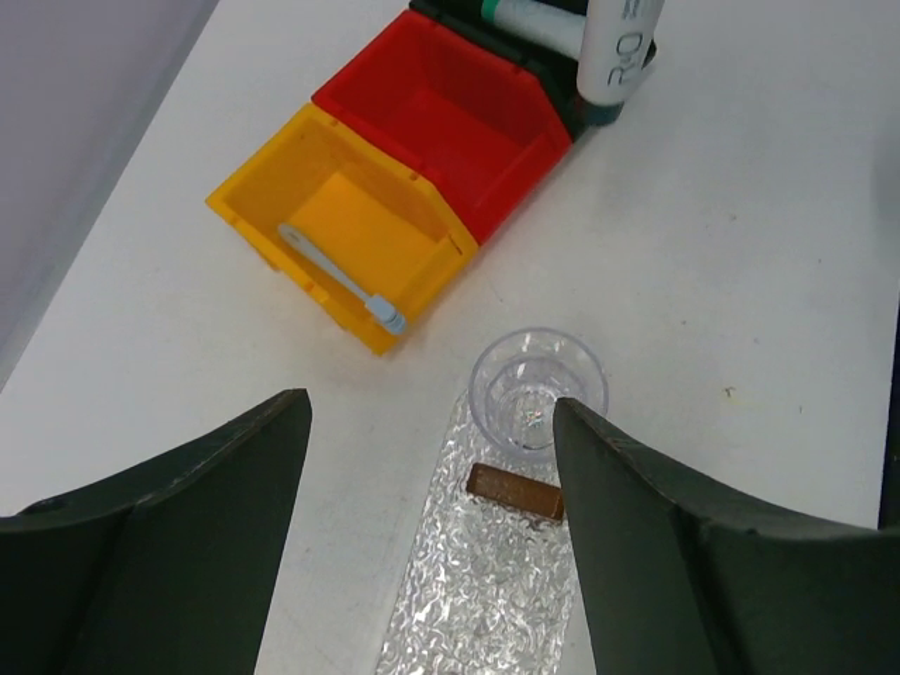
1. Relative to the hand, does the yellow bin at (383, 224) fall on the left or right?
Left.
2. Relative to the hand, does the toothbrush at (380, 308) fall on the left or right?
Left.
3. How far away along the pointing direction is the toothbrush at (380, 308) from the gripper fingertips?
0.186 metres.
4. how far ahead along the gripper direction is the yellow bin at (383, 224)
0.310 metres.
